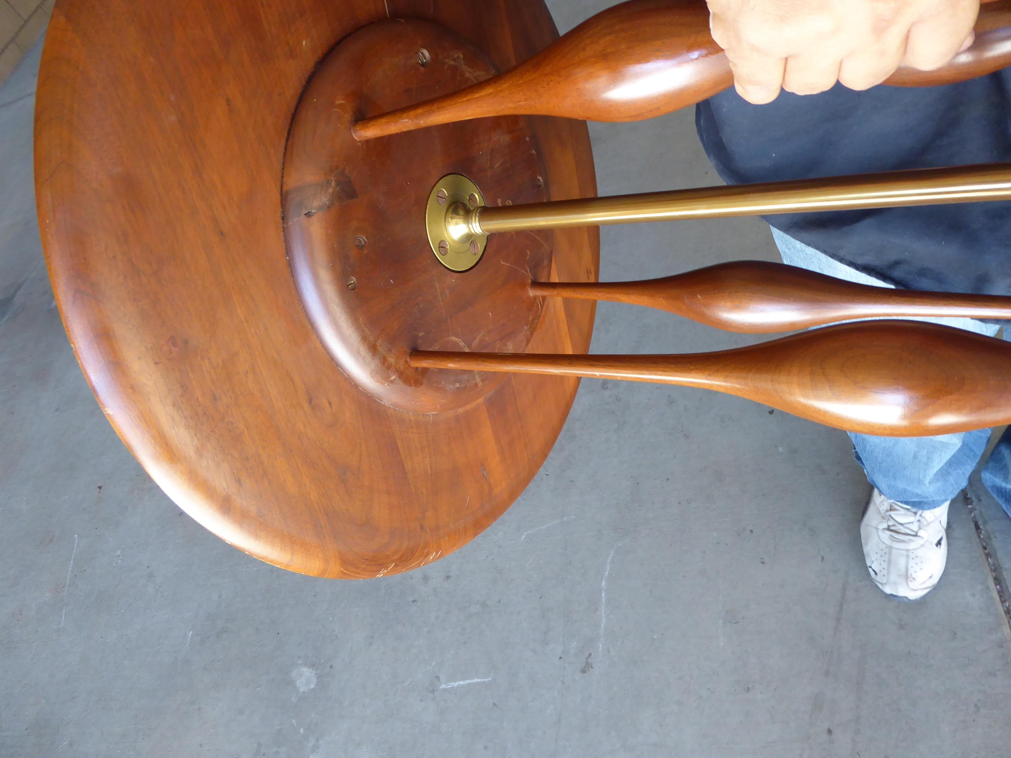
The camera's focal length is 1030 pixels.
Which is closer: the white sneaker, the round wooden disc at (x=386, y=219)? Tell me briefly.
Looks like the round wooden disc.

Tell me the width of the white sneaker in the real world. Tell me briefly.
Close to 10.6 cm.

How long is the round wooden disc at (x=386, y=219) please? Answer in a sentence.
It comes to about 27.3 cm.

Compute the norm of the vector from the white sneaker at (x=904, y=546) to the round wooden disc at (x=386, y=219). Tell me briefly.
Estimated: 84.1 cm.

